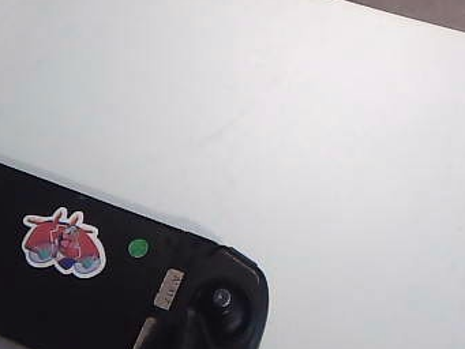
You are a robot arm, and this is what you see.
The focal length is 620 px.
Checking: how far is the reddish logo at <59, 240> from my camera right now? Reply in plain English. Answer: The reddish logo at <59, 240> sits about 32.7 cm away.
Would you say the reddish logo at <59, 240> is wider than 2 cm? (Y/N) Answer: Y
